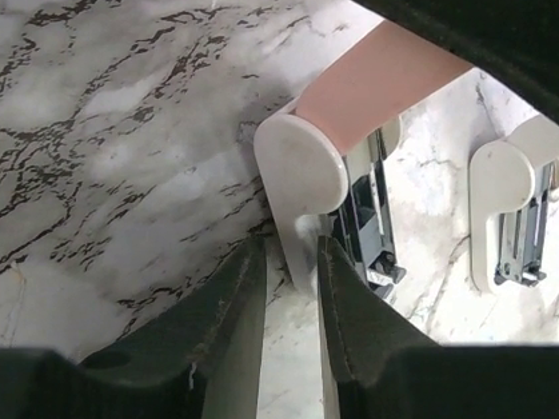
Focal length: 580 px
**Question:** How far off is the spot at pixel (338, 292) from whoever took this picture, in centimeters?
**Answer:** About 10.3 cm

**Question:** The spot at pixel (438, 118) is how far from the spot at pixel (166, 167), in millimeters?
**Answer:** About 101 mm

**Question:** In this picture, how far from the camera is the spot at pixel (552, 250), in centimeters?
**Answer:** About 26.3 cm

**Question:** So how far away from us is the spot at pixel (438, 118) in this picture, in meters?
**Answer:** About 0.195 m

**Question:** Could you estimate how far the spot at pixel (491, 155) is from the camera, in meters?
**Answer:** About 0.201 m

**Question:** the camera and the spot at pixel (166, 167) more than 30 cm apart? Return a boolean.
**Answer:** False

